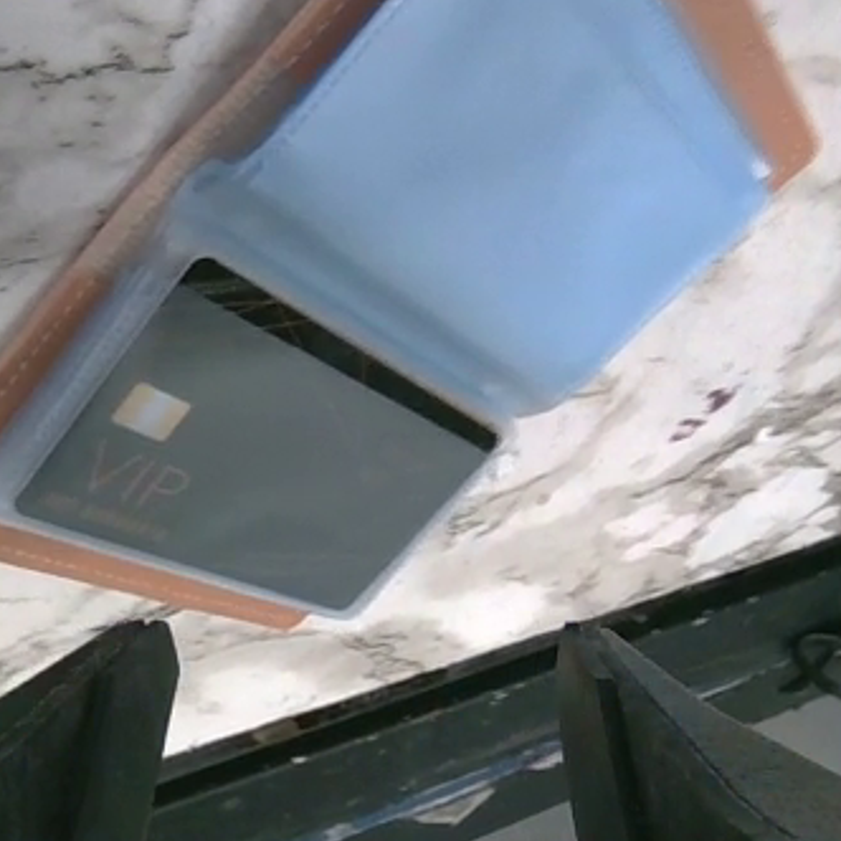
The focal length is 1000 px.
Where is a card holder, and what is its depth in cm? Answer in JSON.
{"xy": [512, 168], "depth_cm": 15.9}
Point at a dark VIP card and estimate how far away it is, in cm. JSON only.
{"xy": [249, 452], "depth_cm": 17.9}
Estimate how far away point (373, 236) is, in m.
0.157
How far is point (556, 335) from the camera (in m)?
0.195
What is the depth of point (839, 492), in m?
0.347
